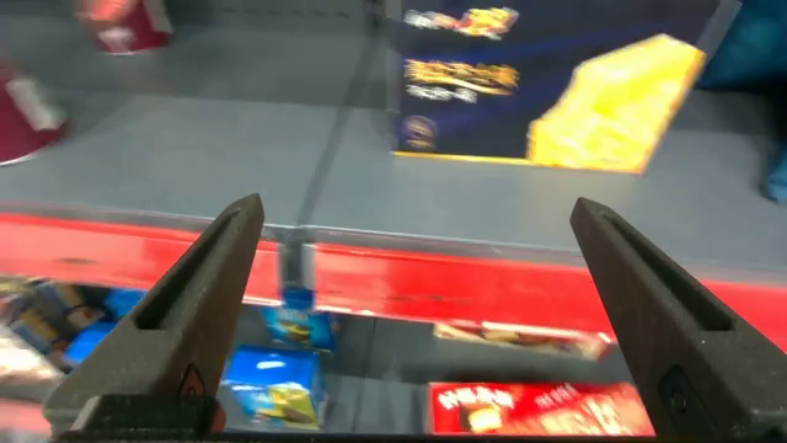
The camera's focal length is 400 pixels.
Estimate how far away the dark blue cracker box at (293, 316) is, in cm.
56.1
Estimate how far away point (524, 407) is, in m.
0.457
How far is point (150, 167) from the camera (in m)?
0.265
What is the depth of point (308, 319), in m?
0.558
